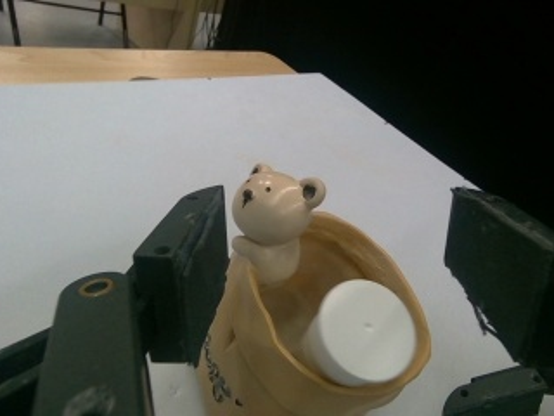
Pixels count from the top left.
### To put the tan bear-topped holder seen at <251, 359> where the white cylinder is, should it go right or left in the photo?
right

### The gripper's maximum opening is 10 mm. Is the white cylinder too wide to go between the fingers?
Yes

